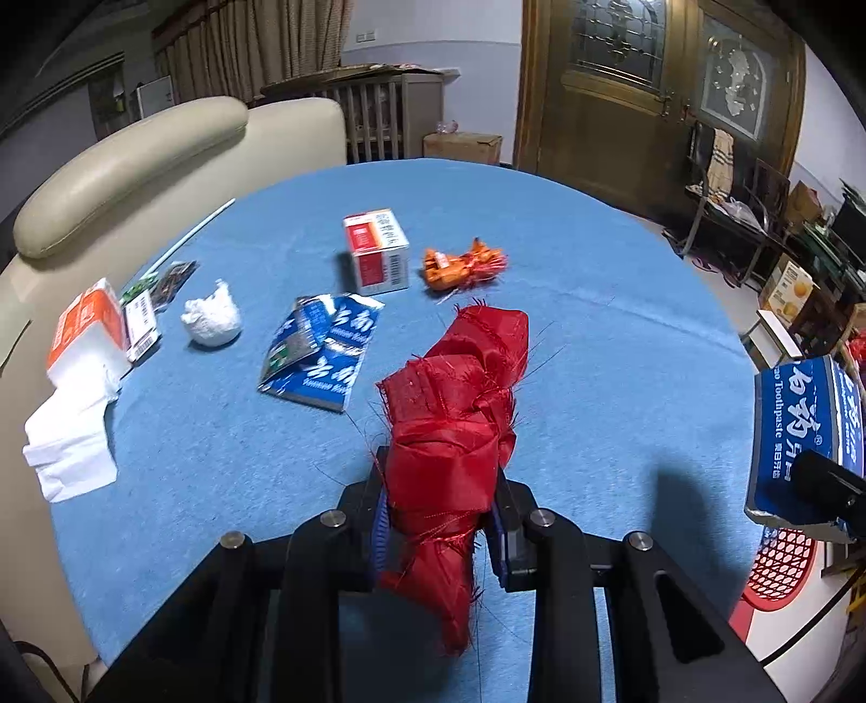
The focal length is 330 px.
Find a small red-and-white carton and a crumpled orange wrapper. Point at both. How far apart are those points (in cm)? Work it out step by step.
Small red-and-white carton: pixel (375, 251), depth ≈ 25.7 cm
Crumpled orange wrapper: pixel (463, 265), depth ≈ 28.1 cm
Offset in the image plane ≈ 7.4 cm
Depth offset = 28.1 - 25.7 = 2.4 cm
Straight-line distance = √(offset in the image plane² + depth offset²) = √(7.4² + 2.4²) = 7.8 cm
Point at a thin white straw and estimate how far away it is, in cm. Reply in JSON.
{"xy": [189, 236], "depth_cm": 42.5}
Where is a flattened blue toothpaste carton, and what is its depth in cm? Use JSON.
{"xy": [320, 352], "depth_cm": 23.8}
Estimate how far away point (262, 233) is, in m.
0.40
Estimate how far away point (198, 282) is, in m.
0.33
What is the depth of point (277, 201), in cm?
47.6
